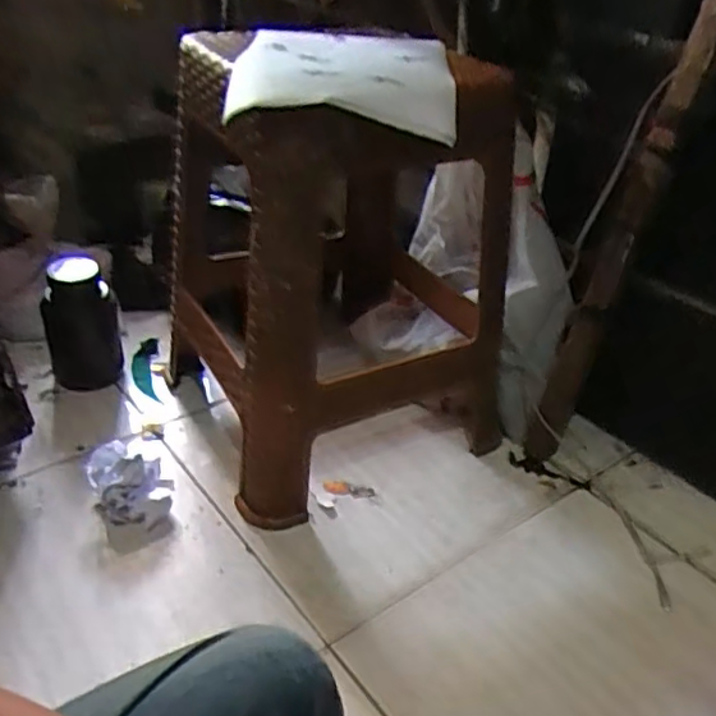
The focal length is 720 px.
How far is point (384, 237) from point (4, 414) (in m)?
0.668

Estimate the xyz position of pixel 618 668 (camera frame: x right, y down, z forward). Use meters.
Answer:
(0.255, 0.304, 0.704)

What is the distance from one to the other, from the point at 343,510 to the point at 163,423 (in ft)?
0.949

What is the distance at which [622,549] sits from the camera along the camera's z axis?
0.827 m

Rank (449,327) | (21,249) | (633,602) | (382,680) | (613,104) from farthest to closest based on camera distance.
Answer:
(21,249), (449,327), (613,104), (633,602), (382,680)

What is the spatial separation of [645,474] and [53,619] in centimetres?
72.1

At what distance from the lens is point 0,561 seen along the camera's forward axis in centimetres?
75.7

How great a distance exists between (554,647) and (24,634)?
52.0cm

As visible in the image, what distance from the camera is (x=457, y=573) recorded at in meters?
0.774

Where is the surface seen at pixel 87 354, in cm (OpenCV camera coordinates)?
(-38.1, -0.5, 101.1)

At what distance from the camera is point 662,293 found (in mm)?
846

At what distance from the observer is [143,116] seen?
1.387m

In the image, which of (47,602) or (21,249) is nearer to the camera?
(47,602)

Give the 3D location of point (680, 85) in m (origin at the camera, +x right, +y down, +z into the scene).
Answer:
(0.319, -0.270, 0.709)

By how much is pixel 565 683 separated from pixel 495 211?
1.554 feet

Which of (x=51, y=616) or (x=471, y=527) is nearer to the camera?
(x=51, y=616)

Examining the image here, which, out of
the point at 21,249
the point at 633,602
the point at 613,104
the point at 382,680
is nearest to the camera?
the point at 382,680

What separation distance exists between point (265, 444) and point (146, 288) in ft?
1.958

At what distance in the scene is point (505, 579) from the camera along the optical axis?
77.4 centimetres

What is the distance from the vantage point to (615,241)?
81.8 centimetres

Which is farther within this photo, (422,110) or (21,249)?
(21,249)

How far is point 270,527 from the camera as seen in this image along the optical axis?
81.7 cm

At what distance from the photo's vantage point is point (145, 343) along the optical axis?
3.632ft
